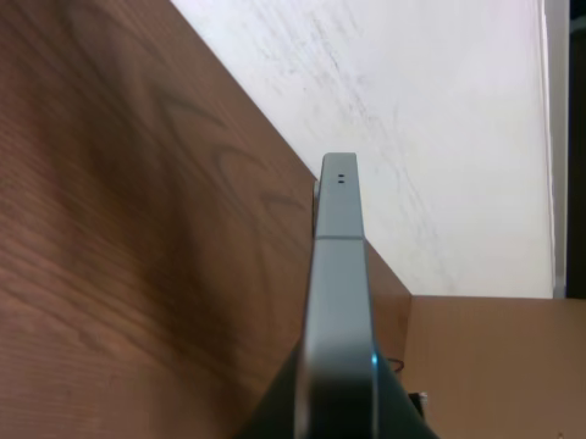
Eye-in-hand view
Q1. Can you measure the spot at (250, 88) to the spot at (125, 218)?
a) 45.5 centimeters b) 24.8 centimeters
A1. b

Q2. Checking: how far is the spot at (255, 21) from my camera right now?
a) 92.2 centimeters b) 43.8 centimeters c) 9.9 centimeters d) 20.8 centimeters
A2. b

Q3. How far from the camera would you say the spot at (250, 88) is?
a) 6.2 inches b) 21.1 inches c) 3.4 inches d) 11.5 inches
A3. b

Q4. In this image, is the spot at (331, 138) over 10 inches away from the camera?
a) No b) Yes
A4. b

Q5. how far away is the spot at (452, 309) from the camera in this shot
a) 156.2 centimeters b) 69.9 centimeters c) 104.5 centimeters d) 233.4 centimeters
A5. c

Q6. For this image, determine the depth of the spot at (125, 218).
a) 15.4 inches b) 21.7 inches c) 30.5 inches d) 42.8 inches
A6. a

